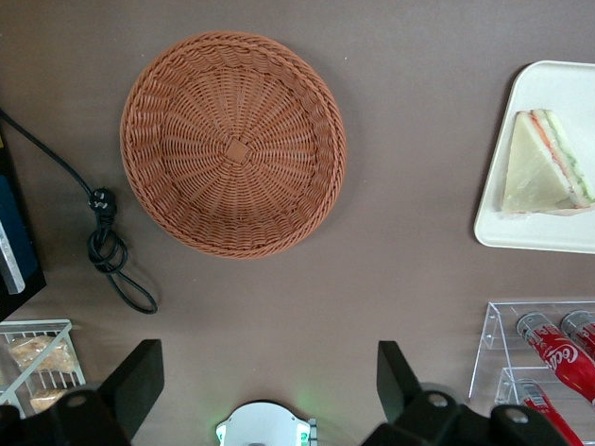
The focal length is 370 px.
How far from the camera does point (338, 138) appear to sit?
461 millimetres

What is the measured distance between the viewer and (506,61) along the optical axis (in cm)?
47.8

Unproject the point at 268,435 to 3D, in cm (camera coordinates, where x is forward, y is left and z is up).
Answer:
(64.7, 5.2, -38.0)

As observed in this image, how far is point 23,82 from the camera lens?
49.8 cm

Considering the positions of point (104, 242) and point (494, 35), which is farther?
point (104, 242)

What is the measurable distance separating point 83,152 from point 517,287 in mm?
712

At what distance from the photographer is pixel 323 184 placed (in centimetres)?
50.1

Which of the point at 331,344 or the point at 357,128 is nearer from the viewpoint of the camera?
the point at 357,128

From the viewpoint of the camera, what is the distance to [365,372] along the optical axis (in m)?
0.677

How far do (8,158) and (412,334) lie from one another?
27.37 inches

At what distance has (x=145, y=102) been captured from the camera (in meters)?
0.465

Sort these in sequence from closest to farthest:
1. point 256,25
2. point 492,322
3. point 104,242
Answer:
point 256,25 < point 104,242 < point 492,322

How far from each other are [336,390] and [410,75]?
563 mm

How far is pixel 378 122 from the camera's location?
50.9 centimetres

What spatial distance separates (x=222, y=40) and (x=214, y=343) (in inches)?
19.34

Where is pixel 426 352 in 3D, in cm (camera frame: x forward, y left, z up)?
(65.7, -23.4, -23.6)

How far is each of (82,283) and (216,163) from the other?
324mm

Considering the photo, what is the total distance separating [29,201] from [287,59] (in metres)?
0.448

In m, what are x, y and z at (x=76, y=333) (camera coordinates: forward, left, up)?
(0.652, 0.397, -0.197)

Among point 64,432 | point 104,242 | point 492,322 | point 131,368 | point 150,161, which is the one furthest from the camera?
point 492,322

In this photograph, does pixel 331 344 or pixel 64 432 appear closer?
pixel 64 432

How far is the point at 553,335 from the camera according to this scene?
56.9 centimetres

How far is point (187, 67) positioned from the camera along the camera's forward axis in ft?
1.503
